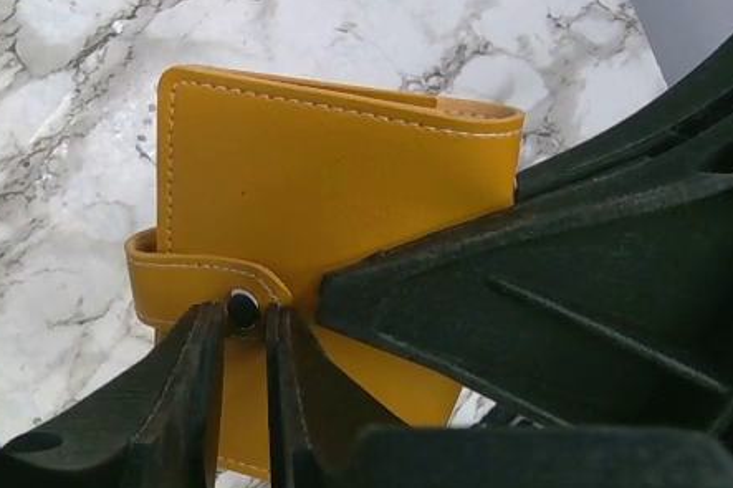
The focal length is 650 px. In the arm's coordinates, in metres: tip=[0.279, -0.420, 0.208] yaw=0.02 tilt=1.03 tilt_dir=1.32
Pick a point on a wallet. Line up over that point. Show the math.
Wallet: pixel (292, 177)
Going straight down, the gripper lands at: (244, 321)
Gap right in the image ~ 0.003 m
Gap up in the image ~ 0.030 m
Image right, in the arm's axes = (cos(yaw), sin(yaw)) = (cos(0.02), sin(0.02)) = (1.000, 0.020)
Image up, in the arm's axes = (-sin(yaw), cos(yaw)) = (-0.020, 1.000)
Move = gap right * image right + gap up * image up = 0.003 * (1.000, 0.020) + 0.030 * (-0.020, 1.000) = (0.002, 0.030) m
Goal = tip + move = (0.279, -0.420) + (0.002, 0.030) = (0.281, -0.390) m
Length of the move = sqrt(0.002**2 + 0.030**2) = 0.030 m
Already lined up (within 0.02 m)? 0.030 >= 0.02, so no
